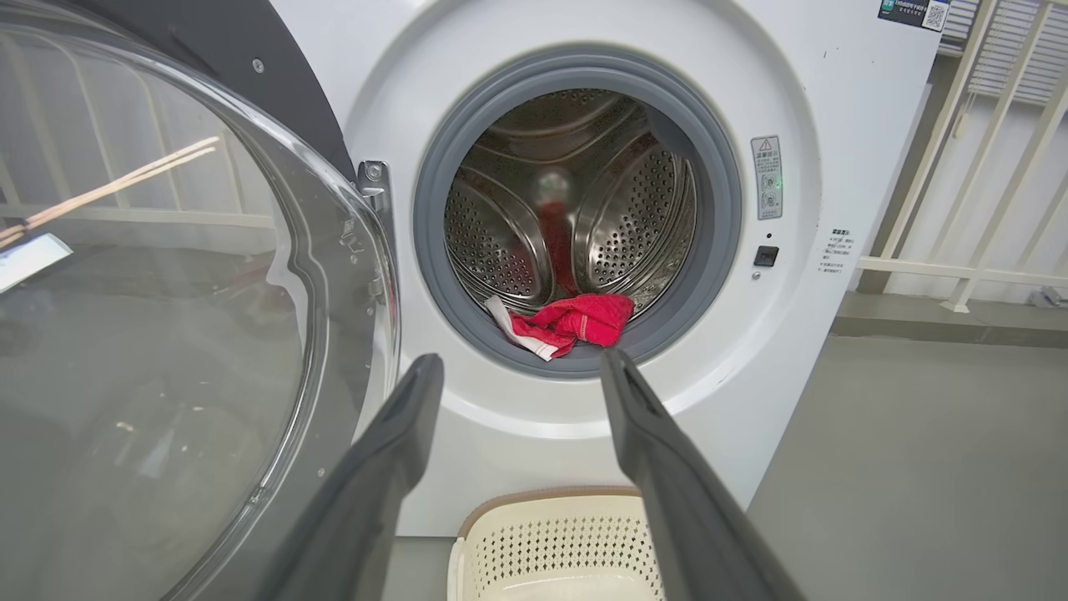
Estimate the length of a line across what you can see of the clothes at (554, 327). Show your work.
True size ≈ 14.2 cm
Edge pixels: (502, 329), (624, 326)
Apparent size = √((624 − 502)² + (329 − 326)²) = 122 px
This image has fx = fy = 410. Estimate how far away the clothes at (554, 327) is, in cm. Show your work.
Depth = focal length × true size / apparent size = 410 × 14.2 / 122 = 47.7 cm
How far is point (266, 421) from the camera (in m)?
0.270
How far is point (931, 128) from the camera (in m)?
0.986
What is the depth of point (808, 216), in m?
0.387
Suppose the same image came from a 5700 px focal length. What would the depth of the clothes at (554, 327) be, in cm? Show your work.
Depth = focal length × true size / apparent size = 5700 × 14.2 / 122 = 663.4 cm
